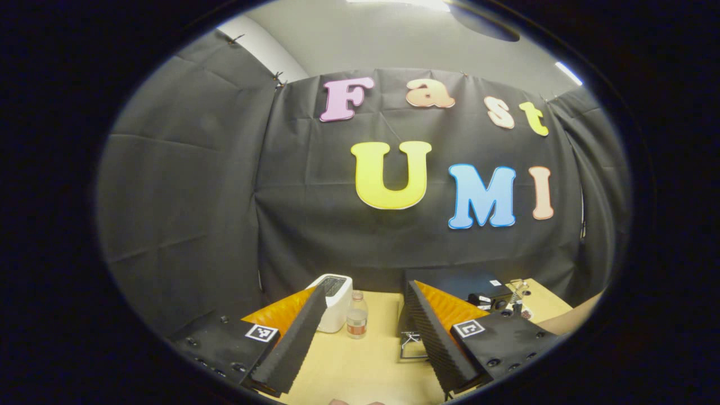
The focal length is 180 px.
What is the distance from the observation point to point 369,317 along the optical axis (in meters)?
0.552

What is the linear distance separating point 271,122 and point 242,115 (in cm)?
20.0

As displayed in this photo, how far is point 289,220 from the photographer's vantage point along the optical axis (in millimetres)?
795

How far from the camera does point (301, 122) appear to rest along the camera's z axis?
81.5 cm

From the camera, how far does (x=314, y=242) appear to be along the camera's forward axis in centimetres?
79.8

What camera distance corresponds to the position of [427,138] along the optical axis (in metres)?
0.724

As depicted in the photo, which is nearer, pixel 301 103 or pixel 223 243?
pixel 223 243

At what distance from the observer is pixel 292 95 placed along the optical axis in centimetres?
83.5

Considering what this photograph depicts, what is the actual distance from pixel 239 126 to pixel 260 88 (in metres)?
0.350

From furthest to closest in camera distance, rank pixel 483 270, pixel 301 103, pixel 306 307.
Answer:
pixel 301 103, pixel 483 270, pixel 306 307

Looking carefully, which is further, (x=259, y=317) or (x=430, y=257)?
(x=430, y=257)

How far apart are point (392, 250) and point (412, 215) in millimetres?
187

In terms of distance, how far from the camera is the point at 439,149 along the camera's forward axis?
712 millimetres

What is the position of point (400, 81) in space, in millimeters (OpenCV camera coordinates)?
(220, -774, 736)

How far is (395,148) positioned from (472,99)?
576mm

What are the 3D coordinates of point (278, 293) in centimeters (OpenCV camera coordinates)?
(-46.8, 56.4, 83.6)

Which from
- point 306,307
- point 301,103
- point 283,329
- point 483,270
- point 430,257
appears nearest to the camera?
point 283,329

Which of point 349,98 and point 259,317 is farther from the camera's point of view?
point 349,98

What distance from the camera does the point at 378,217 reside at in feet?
2.423

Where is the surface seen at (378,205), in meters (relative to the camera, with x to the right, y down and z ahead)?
(0.076, -0.004, 0.737)

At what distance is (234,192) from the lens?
2.124 ft

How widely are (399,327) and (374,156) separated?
74.6cm

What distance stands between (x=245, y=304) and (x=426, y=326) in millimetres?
923
